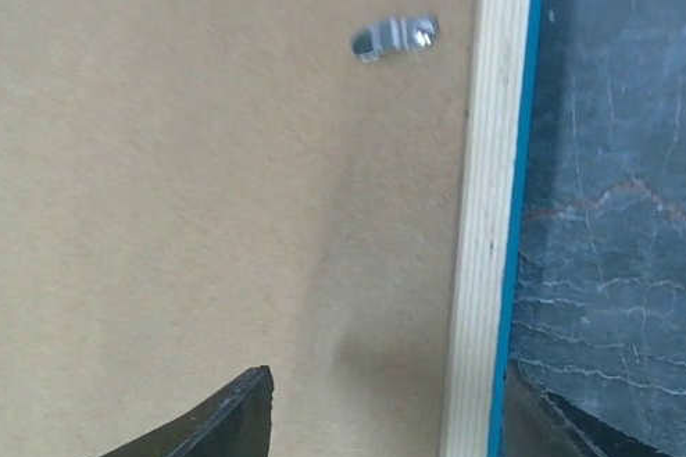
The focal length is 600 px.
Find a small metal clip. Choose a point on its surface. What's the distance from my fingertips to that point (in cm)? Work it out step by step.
Where the fingertips would meet: pixel (386, 379), depth ≈ 15.0 cm
Small metal clip: pixel (406, 32), depth ≈ 16.6 cm
Forward = object depth − fingertip depth = 16.6 − 15.0 = 1.6 cm
Right of the fingertips ≈ 0.5 cm
Down from the fingertips ≈ -9.4 cm
Total distance = √(forward² + right² + down²) = √(1.6² + 0.5² + (-9.4)²) = 9.5 cm
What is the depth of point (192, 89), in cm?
18.3
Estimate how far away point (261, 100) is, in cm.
17.4
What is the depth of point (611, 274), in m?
0.165
